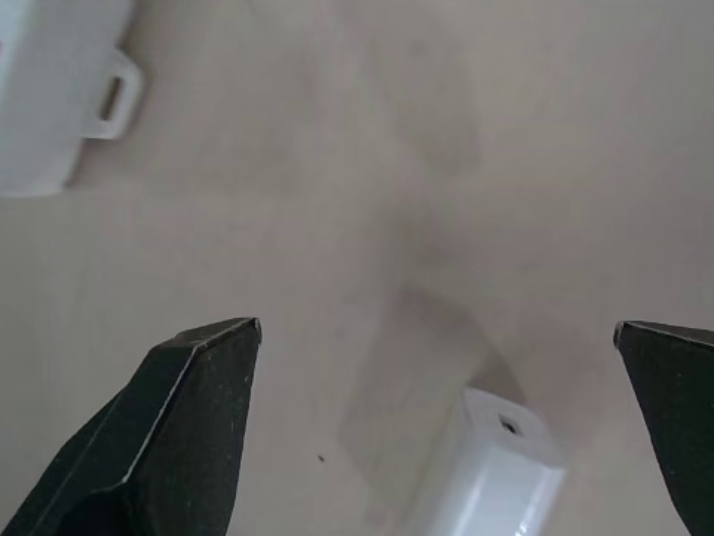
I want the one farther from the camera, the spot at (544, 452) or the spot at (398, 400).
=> The spot at (398, 400), I'd say.
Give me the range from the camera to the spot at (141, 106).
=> I'd say 0.157 metres.
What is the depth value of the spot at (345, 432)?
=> The camera is 0.162 metres from the spot at (345, 432).
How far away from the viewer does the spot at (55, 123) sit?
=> Somewhere near 0.146 metres.
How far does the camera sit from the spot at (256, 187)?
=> It's 0.158 metres away.
